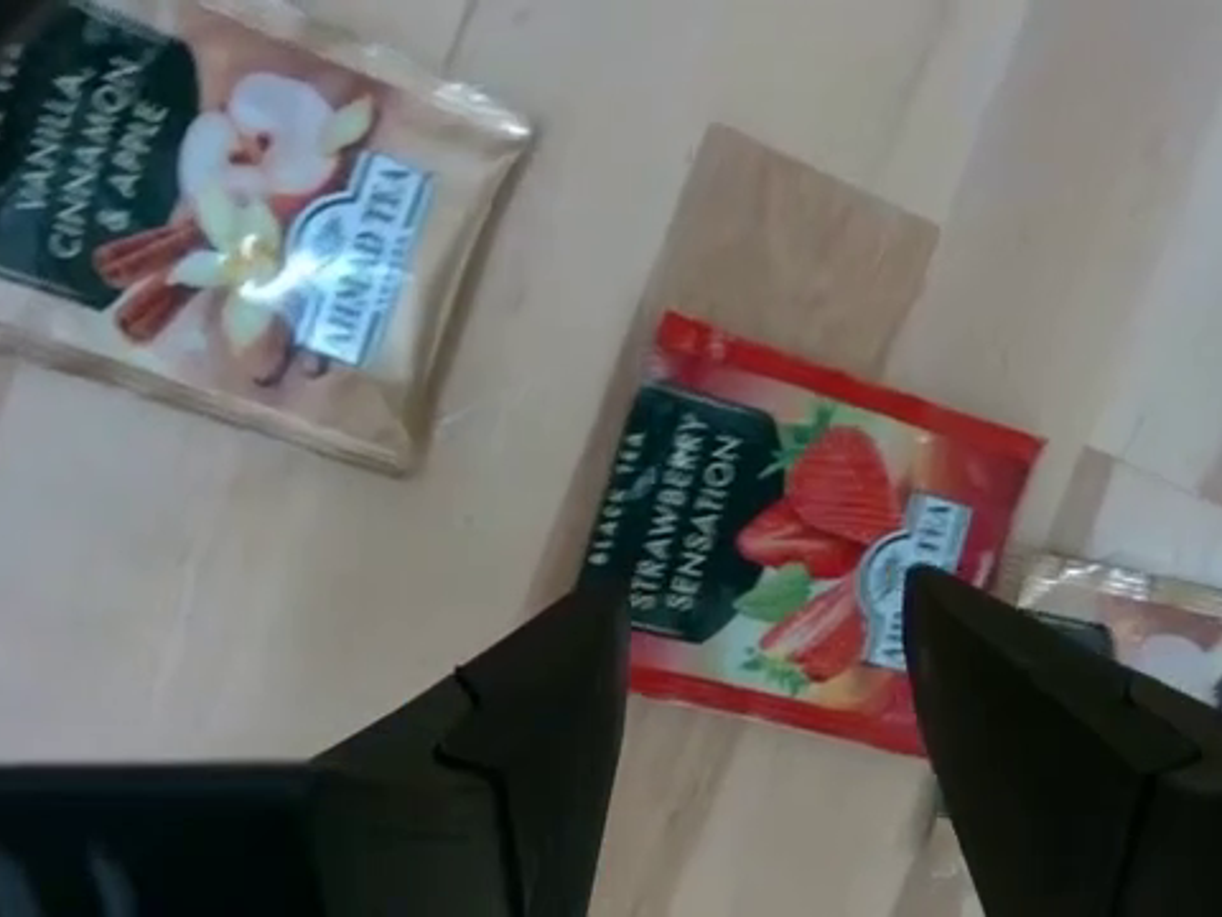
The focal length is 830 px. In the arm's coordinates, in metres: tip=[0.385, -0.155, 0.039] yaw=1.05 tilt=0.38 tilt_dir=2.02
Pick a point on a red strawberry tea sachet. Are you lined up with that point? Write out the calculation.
Red strawberry tea sachet: pixel (821, 574)
Spot straight below the gripper: (710, 567)
Offset right in the picture: about 0.021 m
Offset up in the picture: about -0.002 m
Picture right, in the arm's axes = (cos(yaw), sin(yaw)) = (cos(1.05), sin(1.05)) = (0.498, 0.867)
Picture up, in the arm's axes = (-sin(yaw), cos(yaw)) = (-0.867, 0.498)
Move = offset right * picture right + offset up * picture up = 0.021 * (0.498, 0.867) + (-0.002) * (-0.867, 0.498) = (0.012, 0.017) m
Target = tip + move = (0.385, -0.155) + (0.012, 0.017) = (0.397, -0.138) m
Length of the move = sqrt(0.012^2 + 0.017^2) = 0.021 m
Lined up (within 0.02 m)? 0.021 >= 0.02, so no
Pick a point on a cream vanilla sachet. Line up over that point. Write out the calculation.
Cream vanilla sachet: pixel (222, 233)
Spot straight below the gripper: (710, 567)
Offset right in the picture: about -0.076 m
Offset up in the picture: about 0.054 m
Picture right, in the arm's axes = (cos(yaw), sin(yaw)) = (cos(1.05), sin(1.05)) = (0.498, 0.867)
Picture up, in the arm's axes = (-sin(yaw), cos(yaw)) = (-0.867, 0.498)
Move = offset right * picture right + offset up * picture up = -0.076 * (0.498, 0.867) + 0.054 * (-0.867, 0.498) = (-0.085, -0.039) m
Target = tip + move = (0.385, -0.155) + (-0.085, -0.039) = (0.300, -0.194) m
Length of the move = sqrt((-0.085)^2 + (-0.039)^2) = 0.094 m
Lined up to begin with (within 0.02 m)? 0.094 >= 0.02, so no
